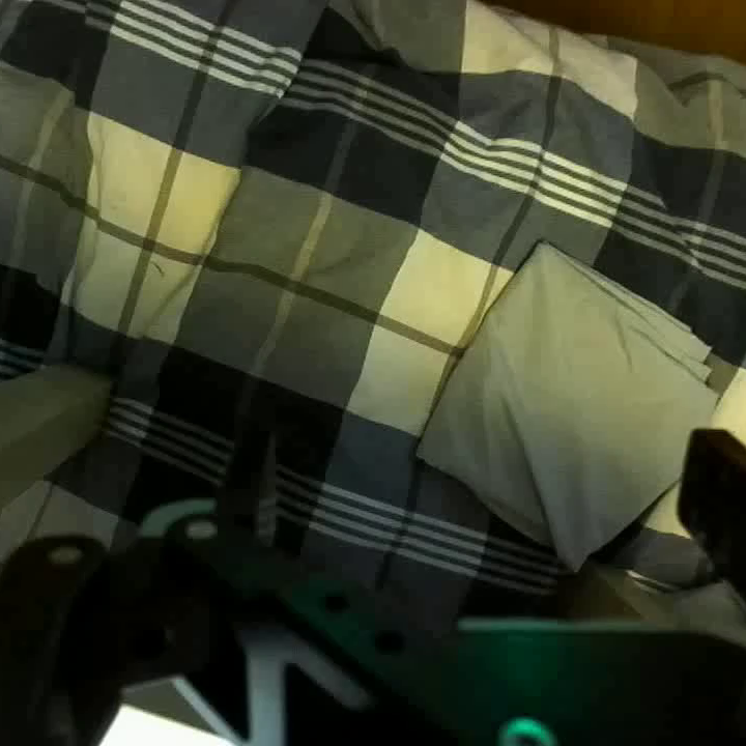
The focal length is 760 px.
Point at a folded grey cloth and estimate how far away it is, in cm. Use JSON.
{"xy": [573, 404], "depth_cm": 58.4}
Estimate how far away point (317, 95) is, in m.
0.550
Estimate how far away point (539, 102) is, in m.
0.563
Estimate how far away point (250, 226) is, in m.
0.559
